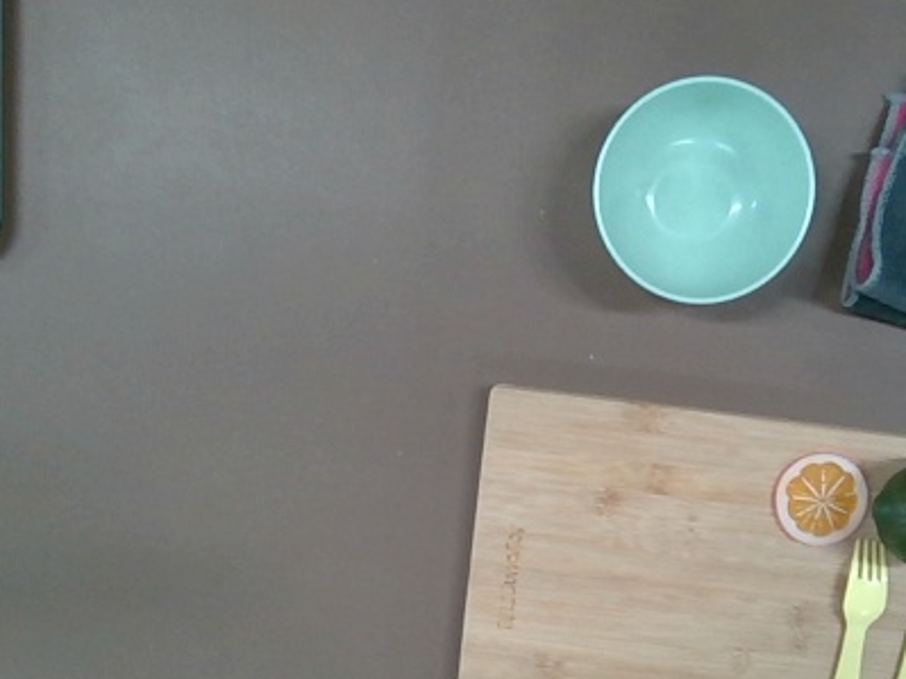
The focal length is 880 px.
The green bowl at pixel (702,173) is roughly 4.7 inches across.
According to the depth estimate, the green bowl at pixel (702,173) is 20.1 inches from the camera.
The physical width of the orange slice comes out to 2.3 inches.
